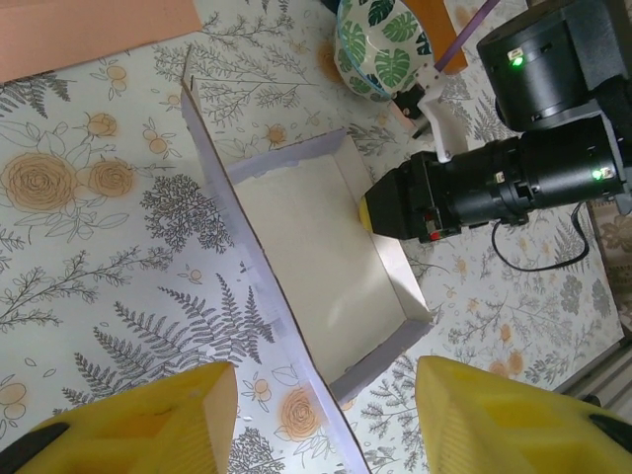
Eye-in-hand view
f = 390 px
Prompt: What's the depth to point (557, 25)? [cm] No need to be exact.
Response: 20

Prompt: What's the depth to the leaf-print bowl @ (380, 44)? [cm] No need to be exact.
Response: 42

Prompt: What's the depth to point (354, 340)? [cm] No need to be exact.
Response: 35

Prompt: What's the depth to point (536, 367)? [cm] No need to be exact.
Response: 49

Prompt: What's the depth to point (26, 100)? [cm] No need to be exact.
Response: 25

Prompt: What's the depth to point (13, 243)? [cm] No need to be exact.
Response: 23

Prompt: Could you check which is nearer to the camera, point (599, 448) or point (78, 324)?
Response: point (599, 448)

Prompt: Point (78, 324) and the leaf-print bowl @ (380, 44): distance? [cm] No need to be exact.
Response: 39

